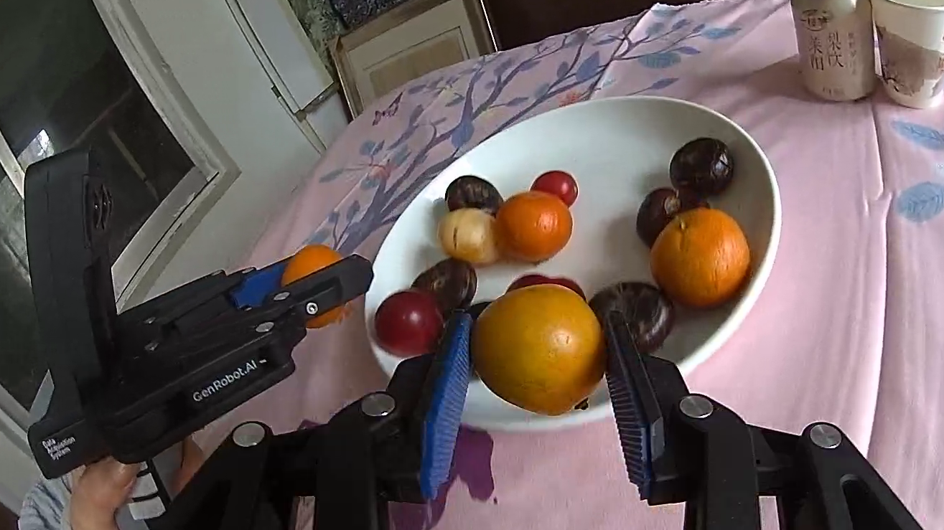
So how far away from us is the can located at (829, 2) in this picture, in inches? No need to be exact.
about 9 in

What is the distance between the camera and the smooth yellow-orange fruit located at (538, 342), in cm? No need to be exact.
about 11 cm

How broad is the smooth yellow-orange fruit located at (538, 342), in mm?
about 35 mm

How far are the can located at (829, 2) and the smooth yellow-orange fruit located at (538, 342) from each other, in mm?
about 288 mm

